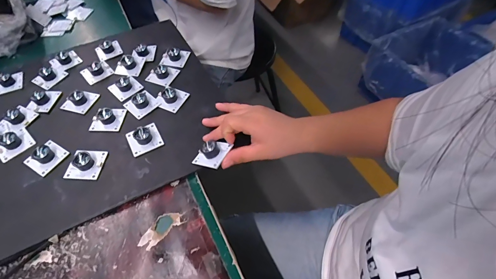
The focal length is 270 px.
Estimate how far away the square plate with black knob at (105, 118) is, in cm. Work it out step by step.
Endpoints: (88, 130), (126, 110)
True span ≈ 6.3 cm
Span in pixels = √((126 − 88)² + (130 − 110)²) = 43 px
Depth = focal length × true span / span in pixels = 270 × 6.3 / 43 = 39.6 cm
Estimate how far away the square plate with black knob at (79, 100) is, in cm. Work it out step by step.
Endpoints: (60, 108), (99, 94)
True span ≈ 6.5 cm
Span in pixels = √((99 − 60)² + (108 − 94)²) = 41 px
Depth = focal length × true span / span in pixels = 270 × 6.5 / 41 = 42.8 cm
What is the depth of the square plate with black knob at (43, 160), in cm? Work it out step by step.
Endpoints: (32, 170), (59, 145)
True span ≈ 4.8 cm
Span in pixels = √((59 − 32)² + (170 − 145)²) = 37 px
Depth = focal length × true span / span in pixels = 270 × 4.8 / 37 = 35.0 cm
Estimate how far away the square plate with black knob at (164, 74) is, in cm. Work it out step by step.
Endpoints: (145, 80), (180, 70)
True span ≈ 6.1 cm
Span in pixels = √((180 − 145)² + (80 − 70)²) = 36 px
Depth = focal length × true span / span in pixels = 270 × 6.1 / 36 = 45.8 cm
